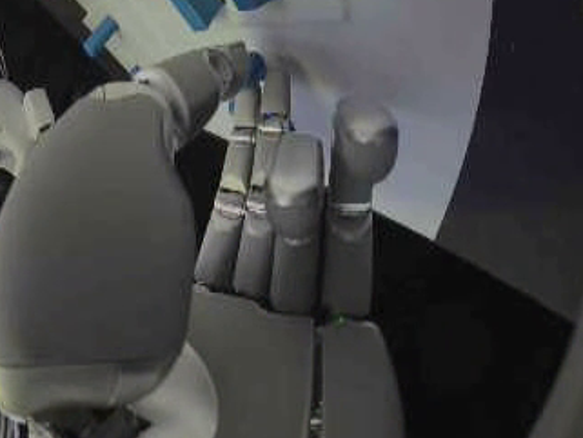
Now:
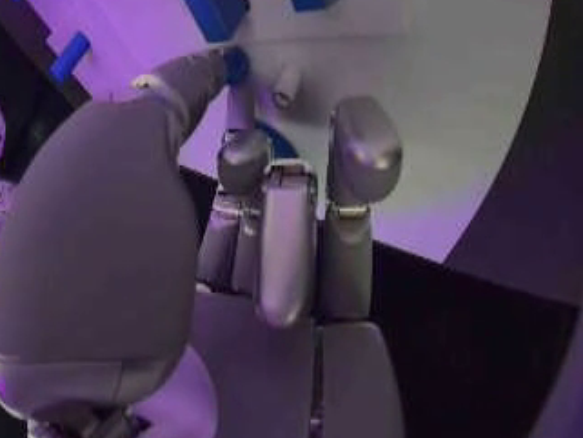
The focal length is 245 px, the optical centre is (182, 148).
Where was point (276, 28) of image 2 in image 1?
[247, 16]
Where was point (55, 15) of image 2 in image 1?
[88, 0]
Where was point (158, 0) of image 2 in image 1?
out of view
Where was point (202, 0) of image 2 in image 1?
[182, 3]
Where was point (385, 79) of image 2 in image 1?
[342, 56]
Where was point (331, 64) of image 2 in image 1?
[297, 43]
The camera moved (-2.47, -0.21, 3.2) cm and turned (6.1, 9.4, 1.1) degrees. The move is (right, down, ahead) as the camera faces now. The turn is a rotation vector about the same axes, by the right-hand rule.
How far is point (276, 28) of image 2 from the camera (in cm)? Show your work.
In image 1: (247, 16)
Lens distortion: too large to triangulate
Depth ~ 8.6 cm
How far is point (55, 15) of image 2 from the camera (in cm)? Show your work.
In image 1: (88, 0)
Lens distortion: too large to triangulate
Depth ~ 21.4 cm
